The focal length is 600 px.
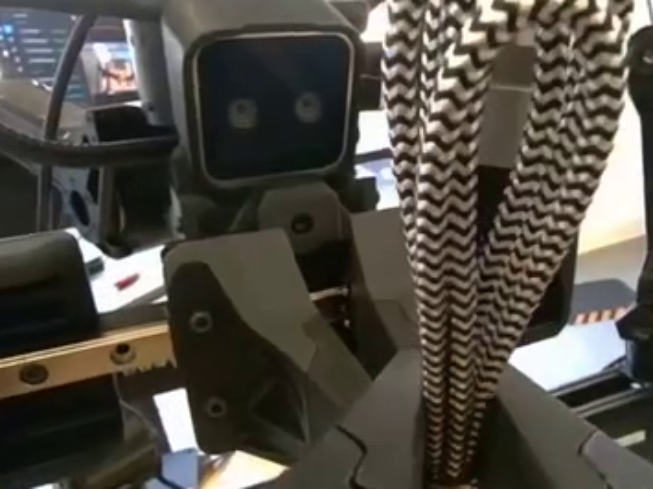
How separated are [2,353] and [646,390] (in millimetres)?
692

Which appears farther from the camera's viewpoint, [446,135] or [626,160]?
[626,160]

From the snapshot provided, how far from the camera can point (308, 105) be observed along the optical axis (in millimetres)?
171

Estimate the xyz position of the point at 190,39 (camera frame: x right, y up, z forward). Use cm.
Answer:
(-3.3, 5.0, 15.3)

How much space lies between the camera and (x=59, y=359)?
0.491 feet

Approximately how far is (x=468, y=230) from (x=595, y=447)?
3.0cm

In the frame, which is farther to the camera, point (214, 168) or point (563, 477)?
point (214, 168)

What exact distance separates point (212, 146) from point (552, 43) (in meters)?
0.116

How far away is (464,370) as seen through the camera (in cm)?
7.9

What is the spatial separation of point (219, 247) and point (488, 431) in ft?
0.301

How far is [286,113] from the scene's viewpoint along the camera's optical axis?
6.70 inches

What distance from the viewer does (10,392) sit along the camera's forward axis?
0.478 ft

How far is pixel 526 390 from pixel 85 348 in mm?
112

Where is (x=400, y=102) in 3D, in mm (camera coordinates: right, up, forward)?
(9, 17, 72)

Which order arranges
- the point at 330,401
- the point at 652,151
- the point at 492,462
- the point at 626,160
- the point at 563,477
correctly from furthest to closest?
the point at 626,160 → the point at 652,151 → the point at 330,401 → the point at 492,462 → the point at 563,477

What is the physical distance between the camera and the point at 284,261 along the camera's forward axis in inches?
6.34

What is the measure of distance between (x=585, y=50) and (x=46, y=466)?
0.152m

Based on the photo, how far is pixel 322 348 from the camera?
0.481 ft

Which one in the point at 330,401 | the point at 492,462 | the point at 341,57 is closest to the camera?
the point at 492,462

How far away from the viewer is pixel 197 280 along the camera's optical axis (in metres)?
0.152

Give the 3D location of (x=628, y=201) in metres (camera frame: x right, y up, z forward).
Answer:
(1.826, 0.265, 3.446)

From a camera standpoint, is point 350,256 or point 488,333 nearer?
point 488,333

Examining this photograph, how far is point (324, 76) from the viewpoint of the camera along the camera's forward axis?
0.168 metres
